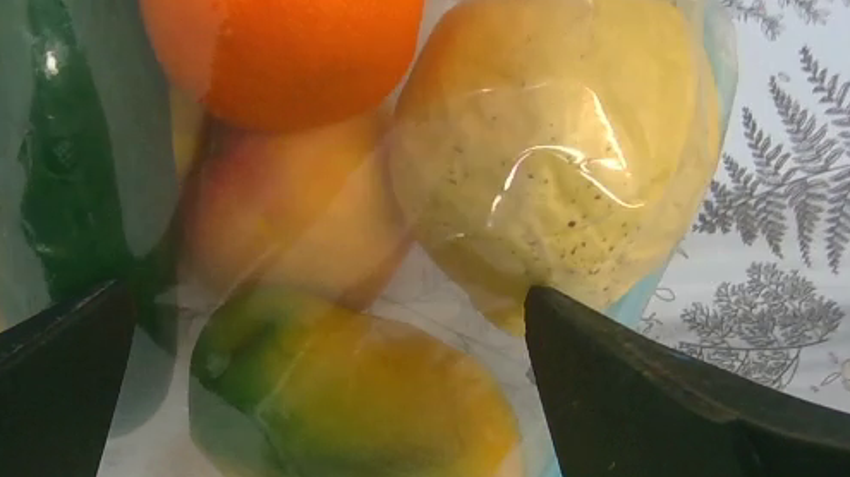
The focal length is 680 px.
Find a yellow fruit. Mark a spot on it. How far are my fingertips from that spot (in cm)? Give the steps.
Where the fingertips would meet: at (327, 300), depth ≈ 14.9 cm
Yellow fruit: at (555, 148), depth ≈ 13.2 cm
Ahead = object depth - fingertip depth = 13.2 - 14.9 = -1.7 cm
Right of the fingertips ≈ 4.5 cm
Down from the fingertips ≈ -3.2 cm
Straight-line distance = √(ahead² + right² + down²) = √((-1.7)² + 4.5² + (-3.2)²) = 5.8 cm
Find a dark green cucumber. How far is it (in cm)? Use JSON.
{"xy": [69, 131], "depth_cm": 12.5}
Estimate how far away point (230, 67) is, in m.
0.13
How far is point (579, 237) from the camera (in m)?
0.14
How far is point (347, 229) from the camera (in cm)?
15.3
